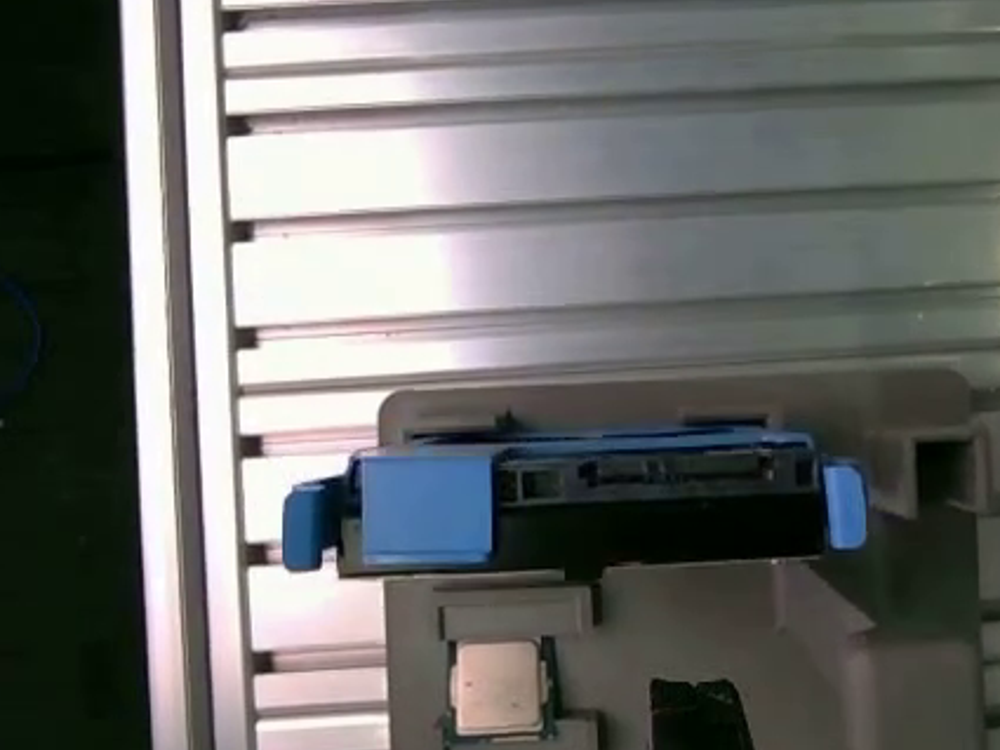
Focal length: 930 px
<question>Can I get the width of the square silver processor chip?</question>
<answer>3.4 centimeters</answer>
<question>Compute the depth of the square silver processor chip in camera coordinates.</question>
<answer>32.7 centimeters</answer>
